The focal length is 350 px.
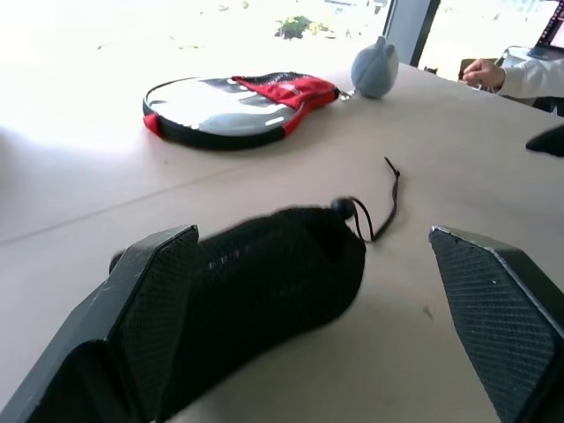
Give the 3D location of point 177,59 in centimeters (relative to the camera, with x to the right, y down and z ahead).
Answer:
(-18.2, -26.9, 60.2)

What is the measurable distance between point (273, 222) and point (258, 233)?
0.011 metres

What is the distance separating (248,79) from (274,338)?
0.419 metres

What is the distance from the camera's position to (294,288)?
0.167m

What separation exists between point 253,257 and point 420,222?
0.159m

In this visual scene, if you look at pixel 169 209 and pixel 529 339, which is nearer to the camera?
pixel 529 339

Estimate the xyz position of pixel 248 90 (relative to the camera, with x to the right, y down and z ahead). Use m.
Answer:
(-0.045, -0.165, 0.464)

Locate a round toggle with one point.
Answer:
[341, 207]

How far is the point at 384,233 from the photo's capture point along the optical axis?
0.829 feet

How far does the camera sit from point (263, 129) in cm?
37.2

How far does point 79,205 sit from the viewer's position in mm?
258

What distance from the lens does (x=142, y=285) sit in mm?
66

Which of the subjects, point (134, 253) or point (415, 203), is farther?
point (415, 203)

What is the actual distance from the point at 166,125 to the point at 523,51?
1.314 metres

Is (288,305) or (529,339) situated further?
(288,305)

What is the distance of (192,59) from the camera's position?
60.6 centimetres

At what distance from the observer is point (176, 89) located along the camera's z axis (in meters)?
0.437

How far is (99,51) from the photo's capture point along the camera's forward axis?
579 mm
